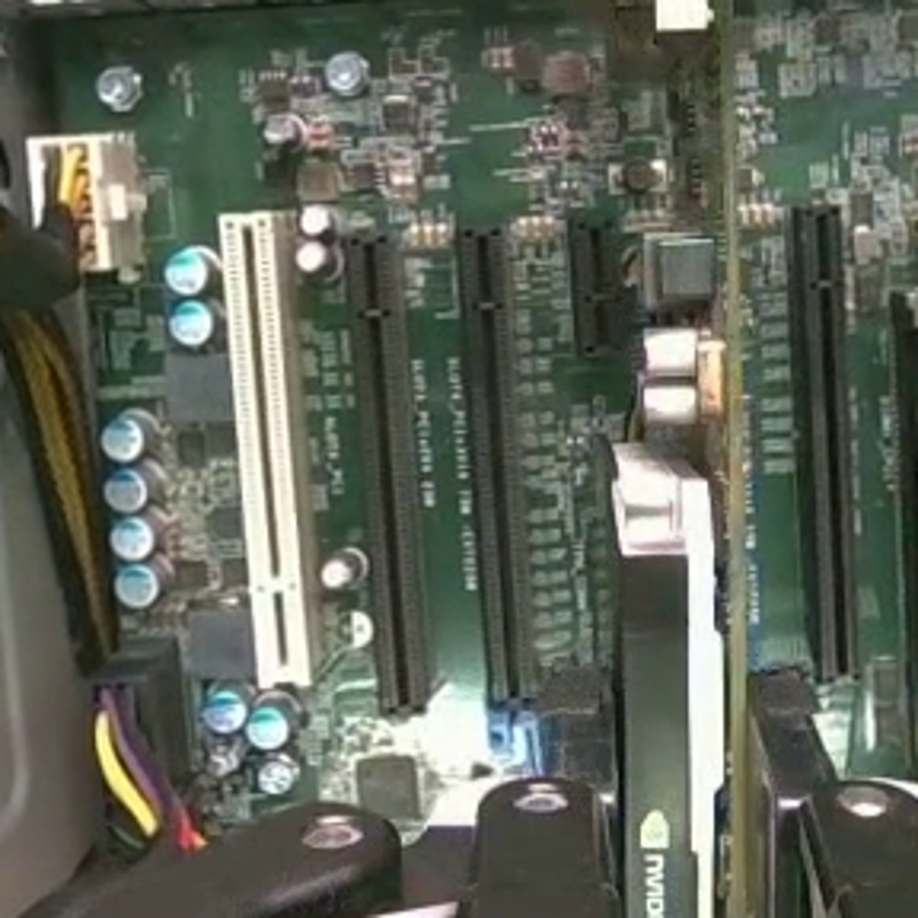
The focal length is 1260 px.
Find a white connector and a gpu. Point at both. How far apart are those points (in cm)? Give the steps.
White connector: at (262, 409), depth ~ 22.4 cm
Gpu: at (670, 616), depth ~ 13.7 cm
Offset in the image plane ~ 7.0 cm
Depth offset = 22.4 - 13.7 = 8.7 cm
Straight-line distance = sqrt(offset in the image plane**2 + depth offset**2) = sqrt(7.0**2 + 8.7**2) = 11.2 cm
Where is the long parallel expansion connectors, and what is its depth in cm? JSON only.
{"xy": [492, 470], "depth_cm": 23.6}
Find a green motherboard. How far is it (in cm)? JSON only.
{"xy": [511, 116], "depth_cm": 23.4}
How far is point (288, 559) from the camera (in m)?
0.226
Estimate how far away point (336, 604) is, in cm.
23.9
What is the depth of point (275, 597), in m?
0.226
